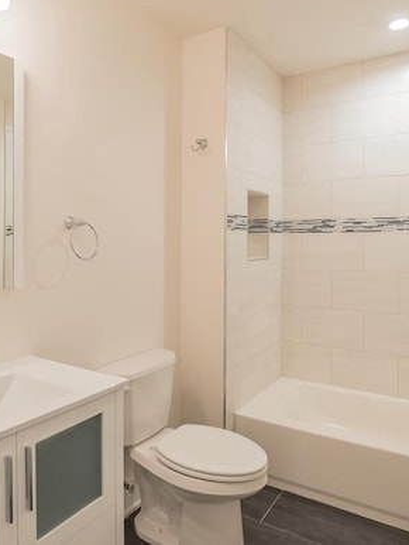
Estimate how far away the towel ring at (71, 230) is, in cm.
186.9
